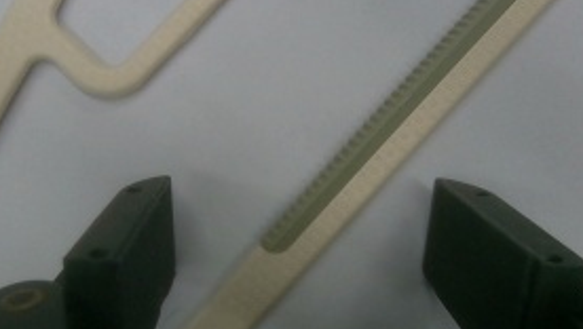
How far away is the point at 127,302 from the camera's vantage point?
0.211ft

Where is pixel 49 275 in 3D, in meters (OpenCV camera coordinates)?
(-0.057, 0.026, 0.104)

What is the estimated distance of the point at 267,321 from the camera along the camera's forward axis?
4.21 inches

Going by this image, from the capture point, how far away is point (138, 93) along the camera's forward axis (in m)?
0.108

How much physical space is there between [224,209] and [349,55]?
0.155ft

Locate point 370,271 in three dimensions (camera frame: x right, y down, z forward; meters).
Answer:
(0.018, 0.025, 0.109)

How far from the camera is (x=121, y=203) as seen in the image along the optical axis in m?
0.078

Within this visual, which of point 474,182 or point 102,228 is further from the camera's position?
point 474,182

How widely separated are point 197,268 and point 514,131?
0.082 metres

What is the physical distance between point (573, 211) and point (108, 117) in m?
0.113

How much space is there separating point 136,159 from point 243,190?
0.087 ft

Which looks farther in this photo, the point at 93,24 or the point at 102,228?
the point at 93,24

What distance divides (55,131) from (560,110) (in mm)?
120

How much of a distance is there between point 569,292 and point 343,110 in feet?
0.197

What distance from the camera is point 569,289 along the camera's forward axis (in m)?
0.066

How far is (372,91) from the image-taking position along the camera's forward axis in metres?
0.111

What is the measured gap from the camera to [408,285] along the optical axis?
0.110 meters

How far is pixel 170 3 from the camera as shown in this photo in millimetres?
109

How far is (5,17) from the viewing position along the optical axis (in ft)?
0.346

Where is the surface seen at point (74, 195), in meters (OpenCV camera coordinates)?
(-0.051, 0.007, 0.105)
